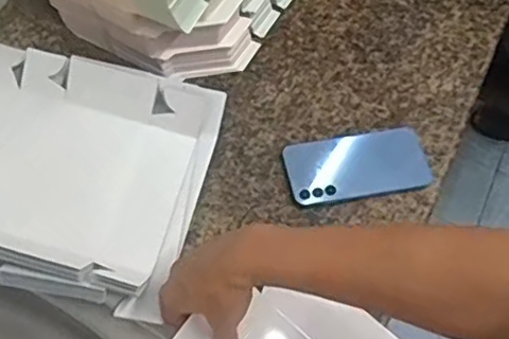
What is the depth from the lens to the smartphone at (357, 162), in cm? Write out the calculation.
Edge pixels: (286, 179), (427, 156)
Real size parallel to the image plane ≈ 16.5 cm
Apparent size = √((427 - 286)² + (179 - 156)²) = 143 px
Focal length ≈ 630 px
Depth = focal length · real size / apparent size = 630 · 16.5 / 143 = 72.7 cm
